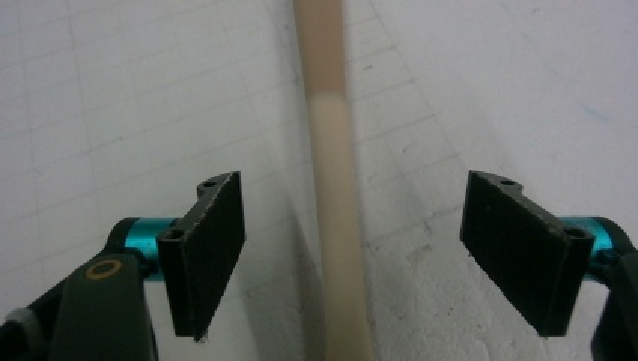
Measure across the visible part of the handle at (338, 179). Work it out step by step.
True span: about 1.6 cm
Edge pixels: (315, 182), (355, 178)
Span in pixels = sqrt((355 - 315)^2 + (182 - 178)^2) = 40 px
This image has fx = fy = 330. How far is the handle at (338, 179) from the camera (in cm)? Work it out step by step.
Depth = focal length * true span / span in pixels = 330 * 1.6 / 40 = 13.2 cm
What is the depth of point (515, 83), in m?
0.139
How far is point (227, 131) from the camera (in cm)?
13.7
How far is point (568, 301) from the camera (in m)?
0.064
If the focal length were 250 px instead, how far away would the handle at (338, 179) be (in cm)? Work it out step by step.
Depth = focal length * true span / span in pixels = 250 * 1.6 / 40 = 10.0 cm
